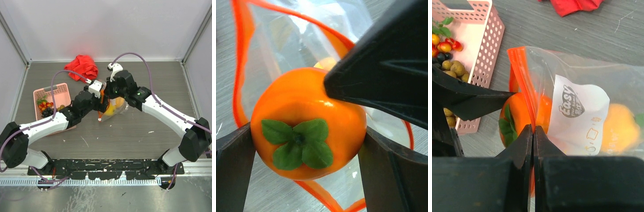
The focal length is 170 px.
**What's the range from the camera to the orange at (308, 106)?**
4.0 inches

**How big is the sideways gap from the hand to the orange at (308, 106), and which way?**
right by 0.1 inches

